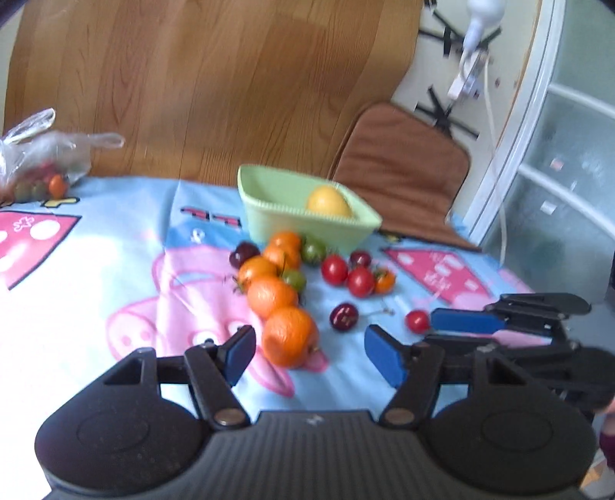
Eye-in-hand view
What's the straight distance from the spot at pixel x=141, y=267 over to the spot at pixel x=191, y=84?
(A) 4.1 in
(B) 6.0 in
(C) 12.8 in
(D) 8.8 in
C
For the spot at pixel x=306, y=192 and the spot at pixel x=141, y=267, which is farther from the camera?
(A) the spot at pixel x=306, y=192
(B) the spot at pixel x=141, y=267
A
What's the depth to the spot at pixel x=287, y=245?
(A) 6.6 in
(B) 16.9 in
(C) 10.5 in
C
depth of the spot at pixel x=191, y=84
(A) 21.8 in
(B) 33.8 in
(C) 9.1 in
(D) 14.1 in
D
